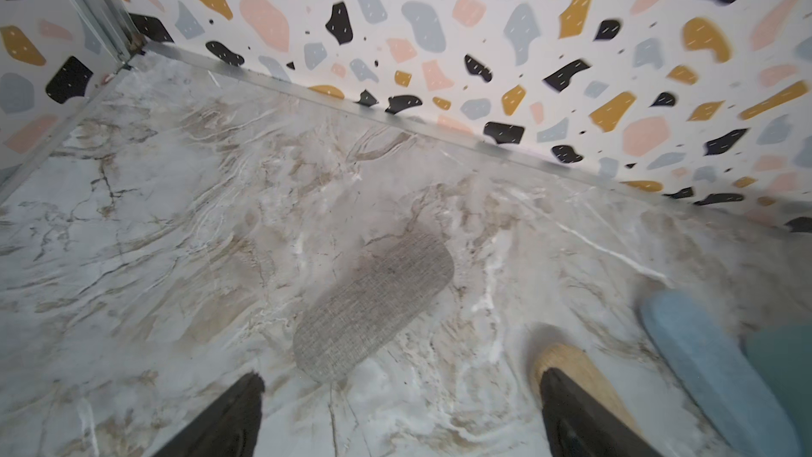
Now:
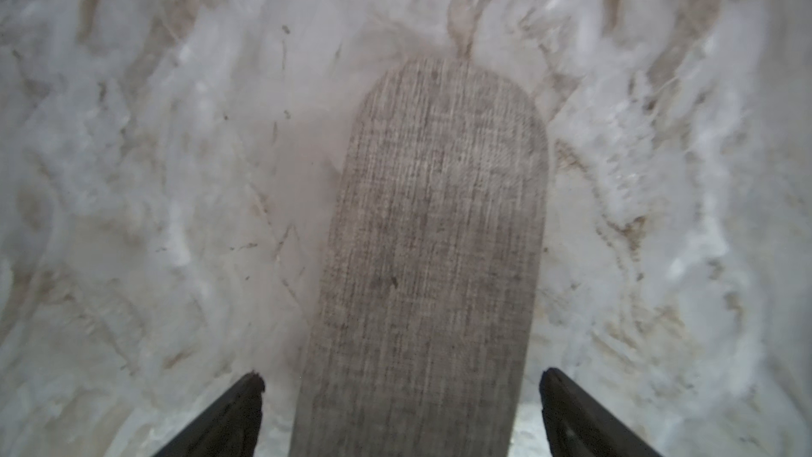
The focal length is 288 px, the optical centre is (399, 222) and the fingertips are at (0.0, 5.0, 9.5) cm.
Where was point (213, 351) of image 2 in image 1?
[297, 287]
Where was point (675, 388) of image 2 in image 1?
[469, 353]
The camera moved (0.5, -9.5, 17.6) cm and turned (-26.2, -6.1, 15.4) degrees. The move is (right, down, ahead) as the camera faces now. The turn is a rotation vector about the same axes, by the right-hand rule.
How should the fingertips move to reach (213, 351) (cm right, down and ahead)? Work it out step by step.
Match in image 1: (297, 287)
Lens distortion: small
Corrected for the turn = (297, 287) rotated by (26.2, 6.1, -15.4) degrees = (334, 174)
Shift in y = 174 - 351 = -177 px
Pixels from centre = 174 - 222 = -48 px
Depth = (focal length * move down - pixels from centre * move ahead) / shift = (288 * (-9.5) - (-48) * 17.6) / (-177) = (-2736 - (-844.8)) / (-177) = -1891.2 / (-177) = 10.7 cm
Right of the camera ~ -6.9 cm
Down from the camera ~ 4.5 cm
From the fingertips = (right, down, depth) - fingertips = (-6.9, 4.5, 10.7) - (0.0, 5.0, 9.5) = (-6.9, -0.5, 1.2) cm
Would the fingertips close on that exact spot? no
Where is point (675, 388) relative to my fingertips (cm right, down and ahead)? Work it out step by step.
Match in image 1: (469, 353)
Lens distortion: small
Corrected for the turn = (469, 353) rotated by (26.2, 6.1, -15.4) degrees = (510, 191)
Shift in y = 191 - 388 = -197 px
Pixels from centre = 191 - 222 = -31 px
Depth = (focal length * move down - pixels from centre * move ahead) / shift = (288 * (-9.5) - (-31) * 17.6) / (-197) = (-2736 - (-545.6)) / (-197) = -2190.4 / (-197) = 11.1 cm
Right of the camera ~ 10.7 cm
Down from the camera ~ 6.0 cm
From the fingertips = (right, down, depth) - fingertips = (10.7, 6.0, 11.1) - (0.0, 5.0, 9.5) = (10.7, 1.0, 1.6) cm
Would the fingertips close on that exact spot? no
